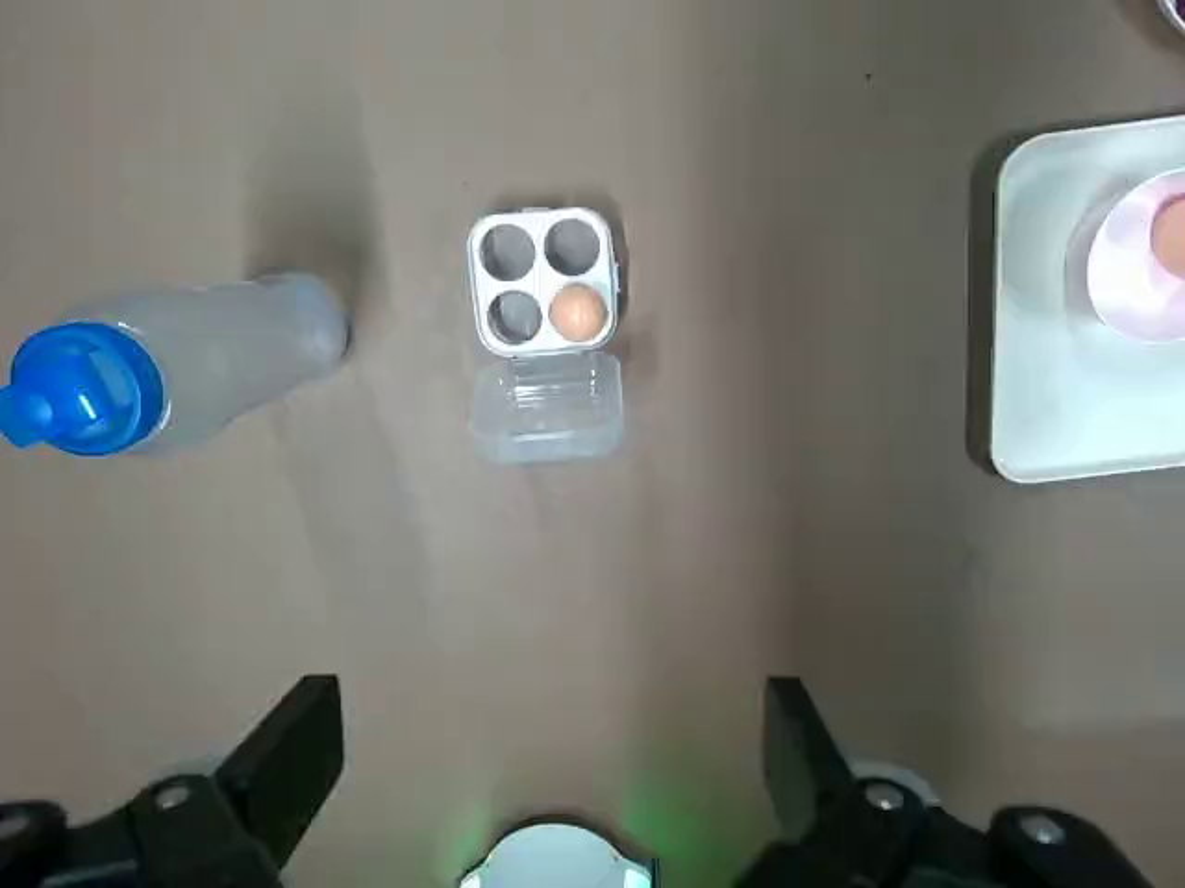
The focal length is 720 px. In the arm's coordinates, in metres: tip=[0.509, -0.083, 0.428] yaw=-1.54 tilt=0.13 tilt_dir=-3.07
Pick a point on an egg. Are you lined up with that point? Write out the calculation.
Egg: pixel (578, 313)
Where the gripper would land: (589, 395)
Offset right in the image ≈ -0.007 m
Offset up in the image ≈ 0.054 m
Image right, in the arm's axes = (cos(yaw), sin(yaw)) = (cos(-1.54), sin(-1.54)) = (0.031, -1.000)
Image up, in the arm's axes = (-sin(yaw), cos(yaw)) = (1.000, 0.031)
Move = offset right × image right + offset up × image up = -0.007 × (0.031, -1.000) + 0.054 × (1.000, 0.031) = (0.054, 0.009) m
Goal = tip + move = (0.509, -0.083) + (0.054, 0.009) = (0.563, -0.074) m
Length of the move = √(0.054² + 0.009²) = 0.055 m
Lined up (within 0.02 m)? 0.055 ≥ 0.02, so no
